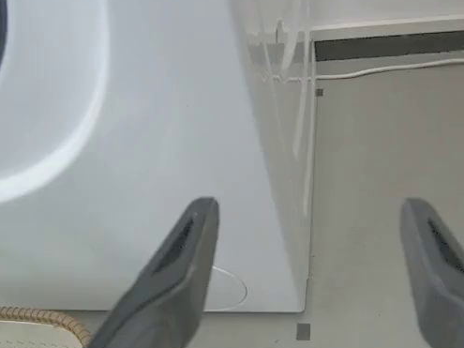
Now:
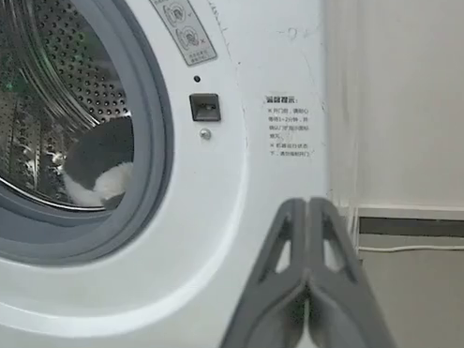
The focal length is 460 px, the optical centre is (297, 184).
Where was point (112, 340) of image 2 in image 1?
[13, 204]
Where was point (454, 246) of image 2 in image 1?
[422, 63]
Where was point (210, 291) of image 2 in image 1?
[103, 130]
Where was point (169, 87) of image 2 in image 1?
out of view
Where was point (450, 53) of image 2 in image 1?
out of view
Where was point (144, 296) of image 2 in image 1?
[34, 149]
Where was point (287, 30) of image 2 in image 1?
out of view
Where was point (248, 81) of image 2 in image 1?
out of view
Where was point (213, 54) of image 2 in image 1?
out of view
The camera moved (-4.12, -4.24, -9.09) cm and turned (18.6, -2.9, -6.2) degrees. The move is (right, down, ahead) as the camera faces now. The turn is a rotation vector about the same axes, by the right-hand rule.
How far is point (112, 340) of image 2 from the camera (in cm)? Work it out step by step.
In image 1: (13, 204)
Lens distortion: small
Corrected for the turn = (13, 204) rotated by (-18.6, 2.9, 6.2) degrees = (20, 326)
Shift in x = 20 − 112 = -92 px
Pixels from centre = 20 − 297 = -277 px
Depth = (focal length × move right − pixels from centre × move ahead) / shift = (460 × (-4.12) − (-277) × (-9.09)) / (-92) = (-1895.2 − 2517.93) / (-92) = -4413.13 / (-92) = 48.0 cm
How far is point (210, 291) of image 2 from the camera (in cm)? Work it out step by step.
In image 1: (103, 130)
Lens distortion: small
Corrected for the turn = (103, 130) rotated by (-18.6, 2.9, 6.2) degrees = (127, 261)
Shift in x = 127 − 210 = -83 px
Pixels from centre = 127 − 297 = -170 px
Depth = (focal length × move right − pixels from centre × move ahead) / shift = (460 × (-4.12) − (-170) × (-9.09)) / (-83) = (-1895.2 − 1545.3) / (-83) = -3440.5 / (-83) = 41.5 cm
